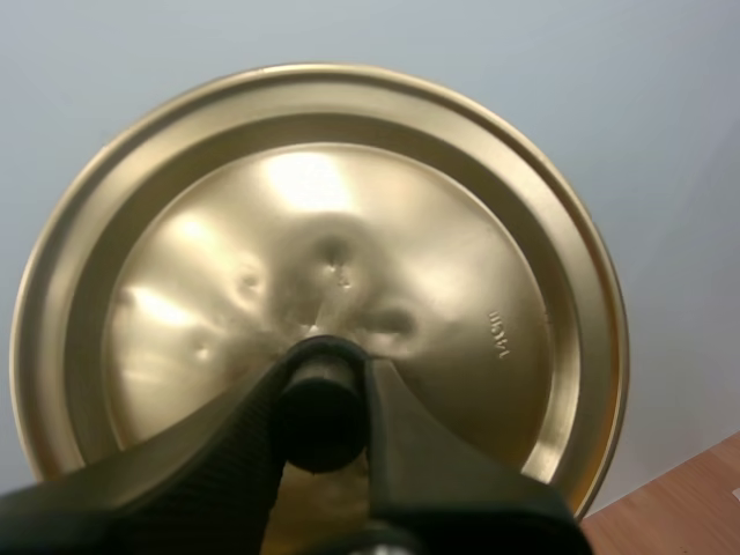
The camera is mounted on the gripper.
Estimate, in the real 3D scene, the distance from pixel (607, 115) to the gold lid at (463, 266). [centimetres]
33.4 centimetres
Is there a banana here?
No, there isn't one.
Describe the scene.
A round, gold-coloured metal lid with several dents lies on a pale bluish-grey surface. Dark gripper fingers reach in from the bottom edge around a black knob near the middle. A patch of reddish-brown, wood-like surface shows in the lower right corner.
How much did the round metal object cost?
I can't tell its price from a photo.
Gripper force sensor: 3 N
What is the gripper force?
The gripper force reads 3 N.
